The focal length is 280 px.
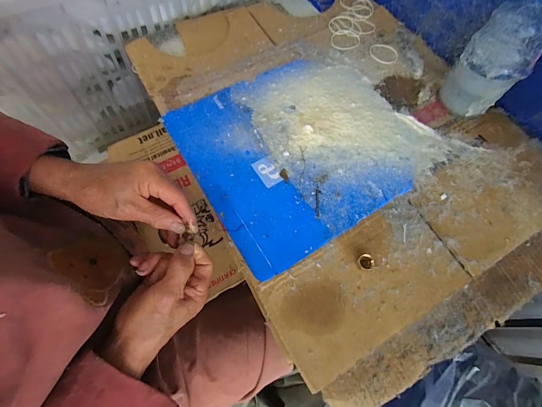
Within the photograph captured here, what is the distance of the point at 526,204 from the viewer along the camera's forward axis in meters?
0.390

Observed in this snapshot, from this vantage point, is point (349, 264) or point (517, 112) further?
point (517, 112)

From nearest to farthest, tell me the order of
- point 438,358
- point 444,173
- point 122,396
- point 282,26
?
1. point 122,396
2. point 438,358
3. point 444,173
4. point 282,26

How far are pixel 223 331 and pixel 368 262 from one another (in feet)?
0.746

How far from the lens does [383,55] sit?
508 millimetres

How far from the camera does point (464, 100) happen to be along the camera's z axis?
434 millimetres

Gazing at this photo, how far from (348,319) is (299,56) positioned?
436 millimetres

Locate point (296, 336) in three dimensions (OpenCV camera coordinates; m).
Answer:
(0.029, 0.152, 0.320)

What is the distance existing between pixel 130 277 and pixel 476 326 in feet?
1.386

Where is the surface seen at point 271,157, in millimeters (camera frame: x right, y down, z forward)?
(0, -68, 410)

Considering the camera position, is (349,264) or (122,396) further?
(349,264)

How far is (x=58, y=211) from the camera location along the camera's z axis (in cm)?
35.3

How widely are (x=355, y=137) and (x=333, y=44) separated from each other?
0.212 meters

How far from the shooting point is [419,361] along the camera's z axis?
1.055ft

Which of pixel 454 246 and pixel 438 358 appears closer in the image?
pixel 438 358

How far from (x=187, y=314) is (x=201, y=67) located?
0.399 meters

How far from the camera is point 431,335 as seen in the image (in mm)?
332

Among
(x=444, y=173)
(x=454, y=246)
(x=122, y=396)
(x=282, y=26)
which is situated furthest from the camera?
(x=282, y=26)

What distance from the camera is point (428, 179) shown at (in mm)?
404

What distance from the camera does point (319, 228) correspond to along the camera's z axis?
1.202 ft

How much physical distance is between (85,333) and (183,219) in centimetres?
13.8

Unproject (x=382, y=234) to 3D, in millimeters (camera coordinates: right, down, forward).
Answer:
(147, 40, 368)

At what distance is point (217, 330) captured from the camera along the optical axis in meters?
0.403
